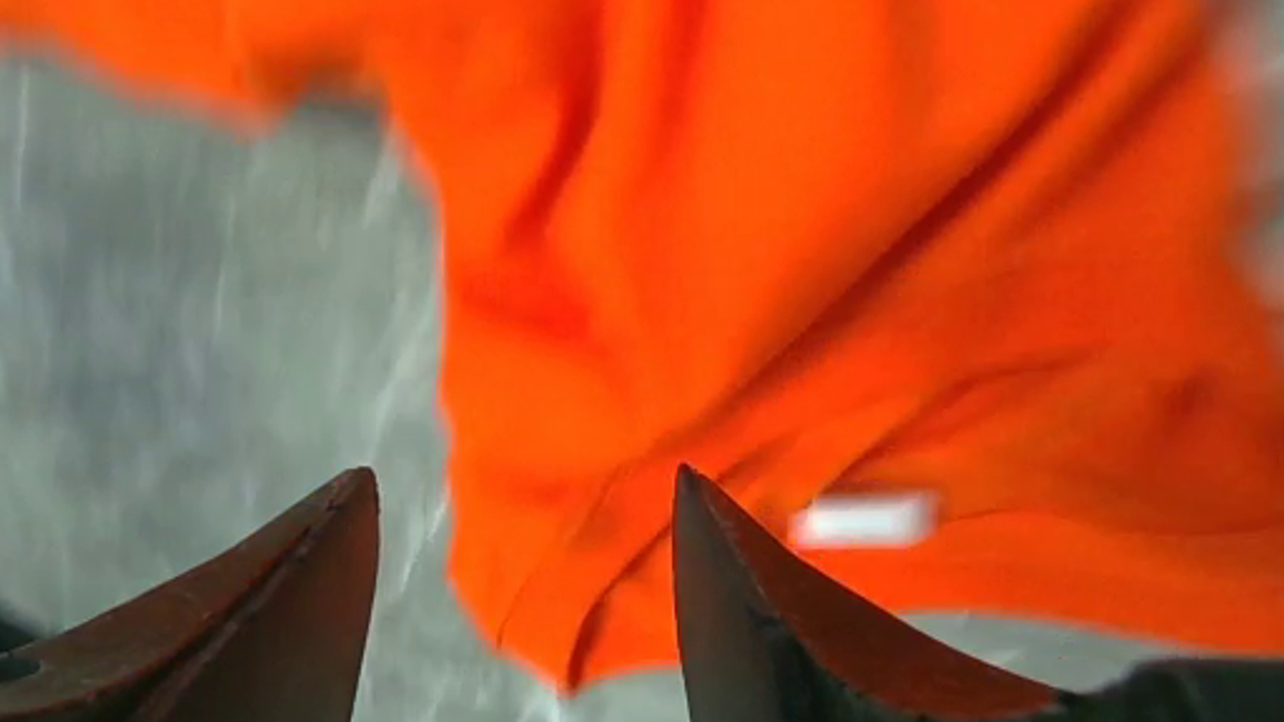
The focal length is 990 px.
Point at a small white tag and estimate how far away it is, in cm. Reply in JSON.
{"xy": [841, 522], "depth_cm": 21.5}
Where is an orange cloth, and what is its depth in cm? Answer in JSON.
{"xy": [818, 104], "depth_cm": 18.1}
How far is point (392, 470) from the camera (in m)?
0.30
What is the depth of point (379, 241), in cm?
27.9
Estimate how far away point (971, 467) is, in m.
0.20
